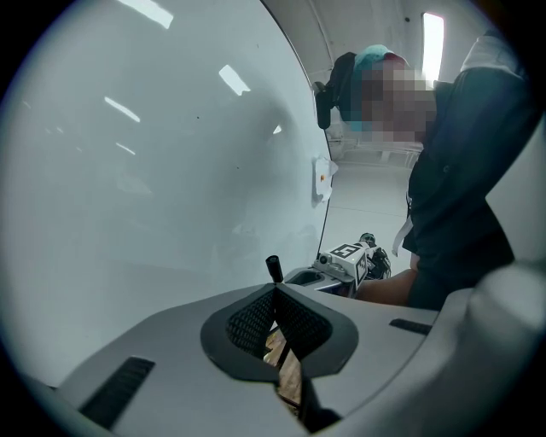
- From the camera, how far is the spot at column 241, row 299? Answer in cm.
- 7.8cm.
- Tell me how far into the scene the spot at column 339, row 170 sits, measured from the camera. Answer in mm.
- 2342mm.
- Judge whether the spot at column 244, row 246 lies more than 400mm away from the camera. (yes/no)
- No.
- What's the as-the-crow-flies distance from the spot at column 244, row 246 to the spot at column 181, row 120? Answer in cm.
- 21.4cm.
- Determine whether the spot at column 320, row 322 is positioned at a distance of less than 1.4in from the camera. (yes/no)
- No.
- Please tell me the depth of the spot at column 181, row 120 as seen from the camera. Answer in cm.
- 11.2cm.
